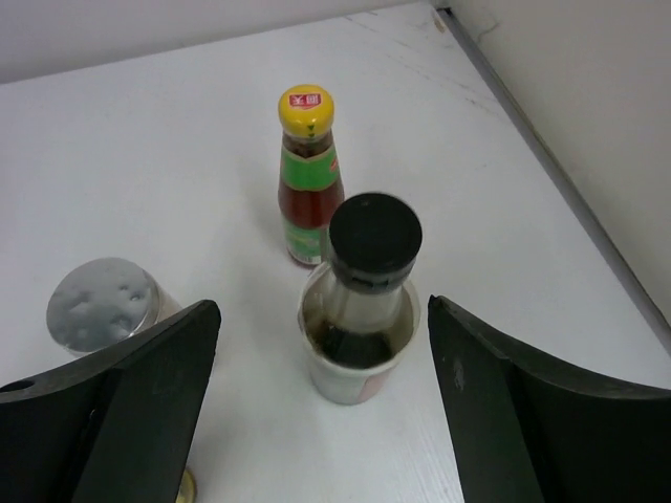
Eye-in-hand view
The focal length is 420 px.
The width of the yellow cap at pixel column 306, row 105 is 3.1 centimetres.
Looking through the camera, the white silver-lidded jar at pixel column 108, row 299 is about 22.4 centimetres away.
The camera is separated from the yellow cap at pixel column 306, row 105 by 23.6 centimetres.
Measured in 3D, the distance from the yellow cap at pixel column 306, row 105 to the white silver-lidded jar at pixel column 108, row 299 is 15.4 centimetres.
